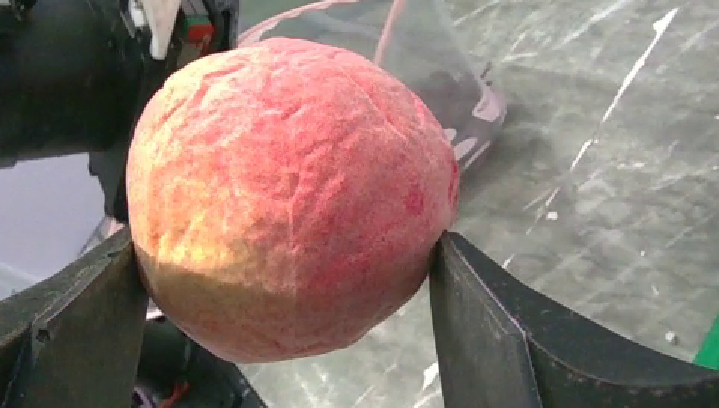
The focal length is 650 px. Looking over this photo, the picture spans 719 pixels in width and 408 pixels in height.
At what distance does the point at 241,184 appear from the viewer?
0.12m

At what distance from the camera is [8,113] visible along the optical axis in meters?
0.19

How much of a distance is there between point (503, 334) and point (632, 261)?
36.6cm

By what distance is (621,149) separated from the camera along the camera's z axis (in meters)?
0.46

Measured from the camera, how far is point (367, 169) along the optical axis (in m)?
0.12

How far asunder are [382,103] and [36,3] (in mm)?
126

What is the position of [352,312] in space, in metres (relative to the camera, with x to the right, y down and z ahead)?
(-0.002, 0.021, 0.128)

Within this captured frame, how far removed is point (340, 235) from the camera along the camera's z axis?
0.395ft

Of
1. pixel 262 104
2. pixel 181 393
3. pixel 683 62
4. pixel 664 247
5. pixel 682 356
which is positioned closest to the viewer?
pixel 262 104

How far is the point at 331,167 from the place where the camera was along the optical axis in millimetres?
120

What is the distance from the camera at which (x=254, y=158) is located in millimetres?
118

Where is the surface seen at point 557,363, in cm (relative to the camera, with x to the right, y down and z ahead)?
(2.1, 1.7, 7.3)

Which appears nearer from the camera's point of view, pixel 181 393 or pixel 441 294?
pixel 441 294

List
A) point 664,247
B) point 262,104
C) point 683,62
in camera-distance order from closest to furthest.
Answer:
point 262,104 < point 664,247 < point 683,62

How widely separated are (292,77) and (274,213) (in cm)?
2.9

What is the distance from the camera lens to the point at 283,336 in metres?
0.13

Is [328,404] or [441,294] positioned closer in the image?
[441,294]

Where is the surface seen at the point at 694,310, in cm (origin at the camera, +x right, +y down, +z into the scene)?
(19.2, 6.1, 39.1)

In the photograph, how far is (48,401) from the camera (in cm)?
8.7

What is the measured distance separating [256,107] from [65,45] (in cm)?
10.4

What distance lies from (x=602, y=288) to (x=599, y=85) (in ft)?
0.51

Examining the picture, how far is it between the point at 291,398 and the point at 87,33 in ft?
1.34

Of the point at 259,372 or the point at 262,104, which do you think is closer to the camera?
the point at 262,104
